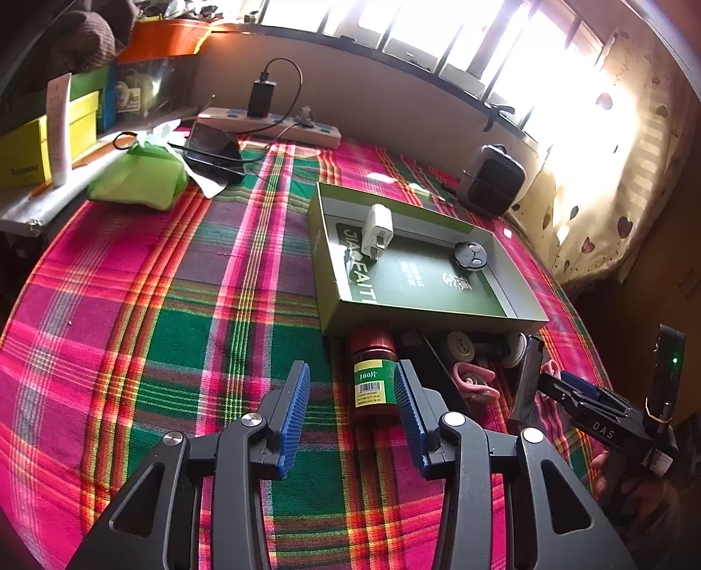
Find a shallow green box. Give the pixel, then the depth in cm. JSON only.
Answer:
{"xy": [431, 318], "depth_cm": 17.6}

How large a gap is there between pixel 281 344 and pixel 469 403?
0.464 ft

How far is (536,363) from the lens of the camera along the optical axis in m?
0.188

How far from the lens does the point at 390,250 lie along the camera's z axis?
0.261 meters

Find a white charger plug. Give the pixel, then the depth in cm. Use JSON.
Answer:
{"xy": [377, 228], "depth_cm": 22.2}

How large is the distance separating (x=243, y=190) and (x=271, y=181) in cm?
3.7

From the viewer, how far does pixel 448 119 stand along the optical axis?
511 mm

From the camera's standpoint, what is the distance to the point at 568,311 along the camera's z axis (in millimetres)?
368

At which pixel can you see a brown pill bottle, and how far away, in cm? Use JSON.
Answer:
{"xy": [373, 385], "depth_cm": 12.9}

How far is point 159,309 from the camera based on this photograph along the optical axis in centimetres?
14.1

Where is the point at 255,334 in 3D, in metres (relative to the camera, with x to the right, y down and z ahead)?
(-0.058, 0.022, 0.158)

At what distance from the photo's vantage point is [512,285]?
0.287 metres

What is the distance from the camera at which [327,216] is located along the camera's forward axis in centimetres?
26.3

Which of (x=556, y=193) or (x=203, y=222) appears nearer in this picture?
(x=203, y=222)

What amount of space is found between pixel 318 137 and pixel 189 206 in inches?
11.26

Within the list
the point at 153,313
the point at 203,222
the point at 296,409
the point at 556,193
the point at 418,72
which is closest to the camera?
the point at 296,409

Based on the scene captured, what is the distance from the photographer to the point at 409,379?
10.1 cm

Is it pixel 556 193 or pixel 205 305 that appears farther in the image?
pixel 556 193

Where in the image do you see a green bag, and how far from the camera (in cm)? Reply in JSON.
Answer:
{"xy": [140, 177], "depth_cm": 16.0}

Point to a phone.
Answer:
[212, 151]

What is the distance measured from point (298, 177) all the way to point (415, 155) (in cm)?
40.8

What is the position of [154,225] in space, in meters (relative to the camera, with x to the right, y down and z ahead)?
(-0.168, -0.063, 0.182)

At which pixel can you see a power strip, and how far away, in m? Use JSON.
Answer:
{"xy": [280, 126], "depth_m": 0.374}
